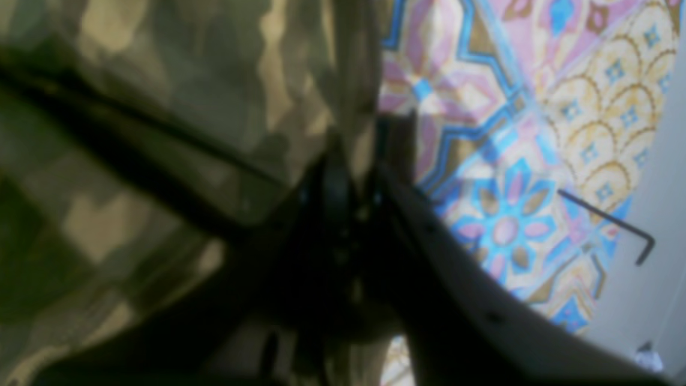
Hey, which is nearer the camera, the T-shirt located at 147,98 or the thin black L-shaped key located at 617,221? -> The closer one is the T-shirt.
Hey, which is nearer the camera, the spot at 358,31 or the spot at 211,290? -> The closer one is the spot at 211,290.
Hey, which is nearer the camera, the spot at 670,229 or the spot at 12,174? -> The closer one is the spot at 12,174.
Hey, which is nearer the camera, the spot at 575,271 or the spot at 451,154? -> The closer one is the spot at 451,154.
